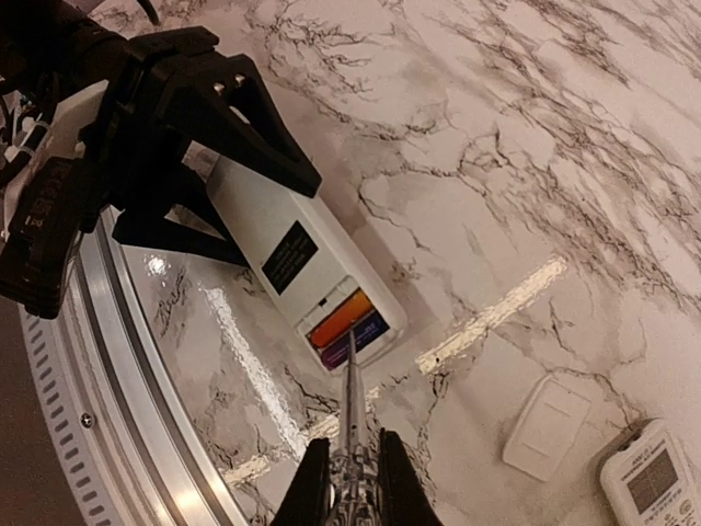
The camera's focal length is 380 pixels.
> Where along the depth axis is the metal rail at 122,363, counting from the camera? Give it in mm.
209mm
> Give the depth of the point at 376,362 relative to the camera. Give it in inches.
7.4in
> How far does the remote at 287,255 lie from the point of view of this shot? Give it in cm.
17.5cm
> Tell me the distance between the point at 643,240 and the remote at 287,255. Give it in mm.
210mm
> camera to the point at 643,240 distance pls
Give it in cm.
18.0cm
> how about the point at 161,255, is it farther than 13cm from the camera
yep
